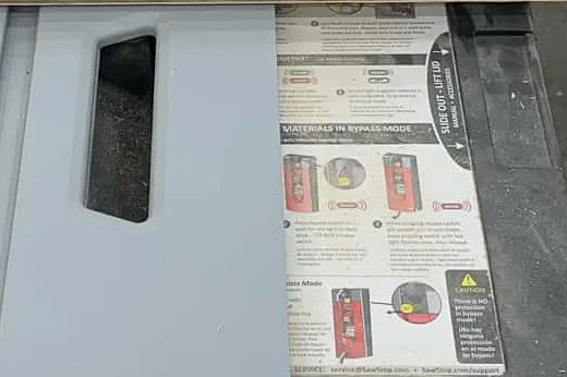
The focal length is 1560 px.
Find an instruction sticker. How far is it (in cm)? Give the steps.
Position in the image: (379, 198)
Endpoints: (353, 5), (406, 374)
Apparent span = sqrt((406 - 353)**2 + (374 - 5)**2) = 373 px
Real span ~ 20.0 cm
Distance from the camera = focal length * real span / apparent span = 1560 * 20.0 / 373 = 83.6 cm
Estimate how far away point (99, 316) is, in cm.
77.3
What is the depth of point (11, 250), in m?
0.793
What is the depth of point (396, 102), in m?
0.871
